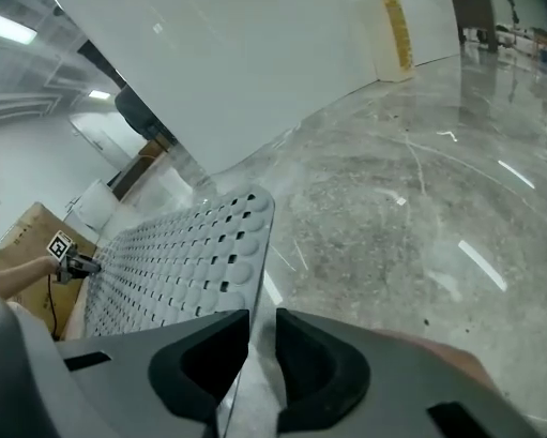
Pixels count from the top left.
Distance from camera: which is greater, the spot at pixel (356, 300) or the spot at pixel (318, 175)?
The spot at pixel (318, 175).

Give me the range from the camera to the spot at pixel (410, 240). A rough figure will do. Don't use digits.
Ninety-four millimetres.

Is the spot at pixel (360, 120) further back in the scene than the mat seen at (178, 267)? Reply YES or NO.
YES.

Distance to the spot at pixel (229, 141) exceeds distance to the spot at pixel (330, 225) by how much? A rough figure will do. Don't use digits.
One hundred forty millimetres.

